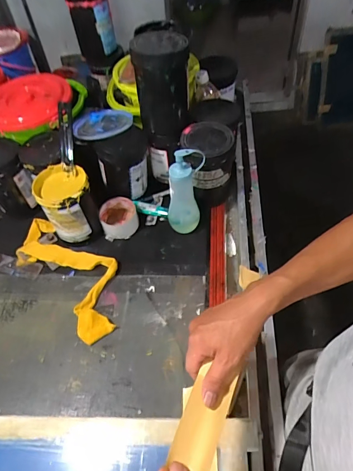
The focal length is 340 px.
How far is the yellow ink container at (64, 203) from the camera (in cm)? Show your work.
Endpoints: (62, 163), (63, 240)
Real span ≈ 16.5 cm
Span in the image = √((63 - 62)² + (240 - 163)²) = 77 px
Distance from the camera = focal length · real span / span in the image = 340 · 16.5 / 77 = 72.9 cm
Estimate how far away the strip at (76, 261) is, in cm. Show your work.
Endpoints: (31, 224), (115, 326)
Real span ≈ 27.8 cm
Span in the image = √((115 - 31)² + (326 - 224)²) = 132 px
Distance from the camera = focal length · real span / span in the image = 340 · 27.8 / 132 = 71.6 cm
